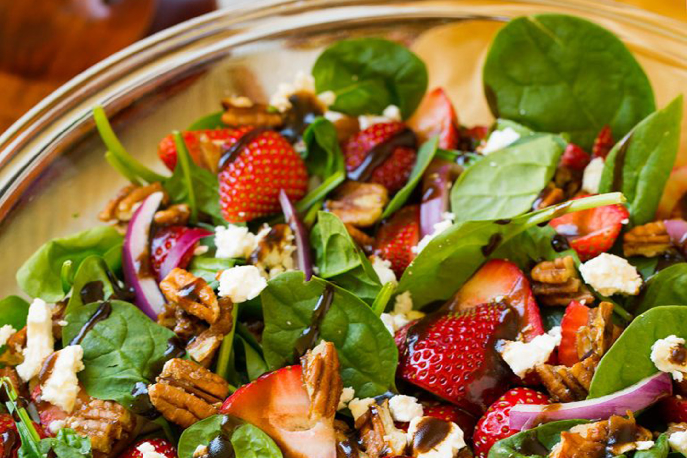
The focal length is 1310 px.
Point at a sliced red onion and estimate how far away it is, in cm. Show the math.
Position in the image: (594, 406)
Edges: (510, 421), (671, 388)
Apparent size = √((671 − 510)² + (421 − 388)²) = 164 px
Real size ≈ 4.9 cm
Depth = focal length × real size / apparent size = 1310 × 4.9 / 164 = 39.1 cm
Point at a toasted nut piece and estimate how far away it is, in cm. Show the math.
Position in the image: (322, 380)
Edges: (321, 341), (324, 417)
Apparent size = √((324 − 321)² + (417 − 341)²) = 76 px
Real size ≈ 2.3 cm
Depth = focal length × real size / apparent size = 1310 × 2.3 / 76 = 39.6 cm
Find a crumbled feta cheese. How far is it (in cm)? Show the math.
Position in the image: (37, 339)
Edges: (27, 381), (43, 300)
Apparent size = √((43 − 27)² + (381 − 300)²) = 83 px
Real size ≈ 2.6 cm
Depth = focal length × real size / apparent size = 1310 × 2.6 / 83 = 41.0 cm
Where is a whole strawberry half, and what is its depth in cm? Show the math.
Position in the image: (460, 354)
Edges: (404, 379), (517, 329)
Apparent size = √((517 − 404)² + (379 − 329)²) = 124 px
Real size ≈ 3.8 cm
Depth = focal length × real size / apparent size = 1310 × 3.8 / 124 = 40.1 cm
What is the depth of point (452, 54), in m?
0.539
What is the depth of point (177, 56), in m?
0.516
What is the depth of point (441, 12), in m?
0.530
